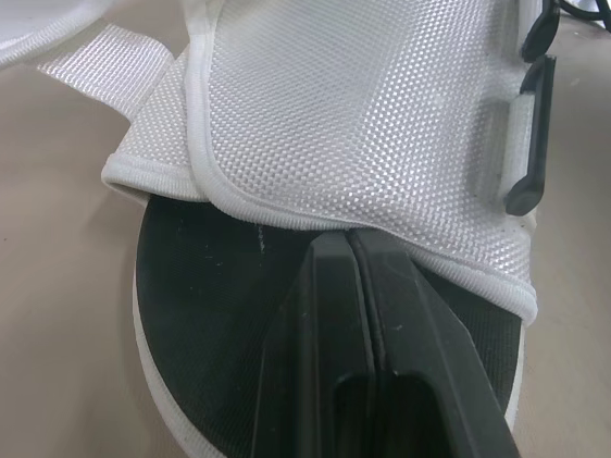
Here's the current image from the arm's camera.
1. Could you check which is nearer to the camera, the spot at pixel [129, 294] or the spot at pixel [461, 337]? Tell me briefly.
Closer: the spot at pixel [461, 337]
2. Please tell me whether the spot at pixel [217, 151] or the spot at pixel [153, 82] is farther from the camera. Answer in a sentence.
I'd go with the spot at pixel [153, 82].
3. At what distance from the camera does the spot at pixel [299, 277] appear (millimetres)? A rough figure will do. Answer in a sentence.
It's 82 millimetres away.
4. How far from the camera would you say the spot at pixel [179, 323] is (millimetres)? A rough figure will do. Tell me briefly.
Close to 98 millimetres.
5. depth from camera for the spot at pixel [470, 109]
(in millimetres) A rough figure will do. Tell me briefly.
109 millimetres from the camera.
